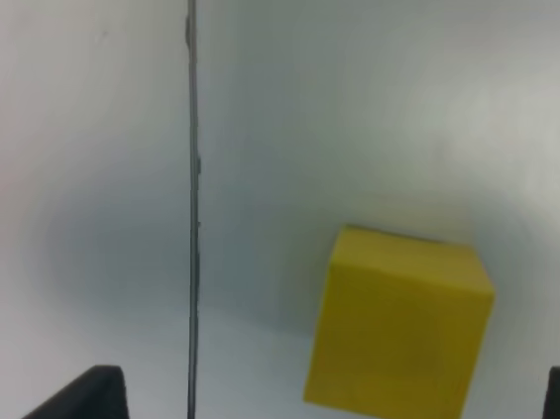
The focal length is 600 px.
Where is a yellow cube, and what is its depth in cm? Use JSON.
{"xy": [400, 333], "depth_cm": 15.0}
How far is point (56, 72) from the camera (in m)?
0.183
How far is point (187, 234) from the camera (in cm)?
19.0
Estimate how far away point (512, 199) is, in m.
0.174
